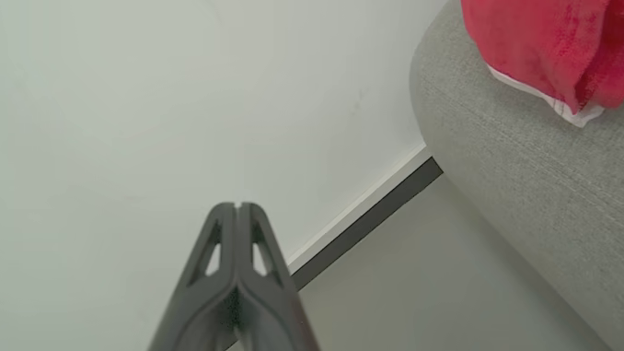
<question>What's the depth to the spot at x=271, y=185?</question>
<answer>Approximately 75 centimetres</answer>
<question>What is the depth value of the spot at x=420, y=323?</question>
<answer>Approximately 66 centimetres</answer>
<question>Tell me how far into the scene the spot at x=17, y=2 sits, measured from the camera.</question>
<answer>Approximately 55 centimetres</answer>
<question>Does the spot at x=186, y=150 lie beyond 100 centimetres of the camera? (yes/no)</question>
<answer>No</answer>
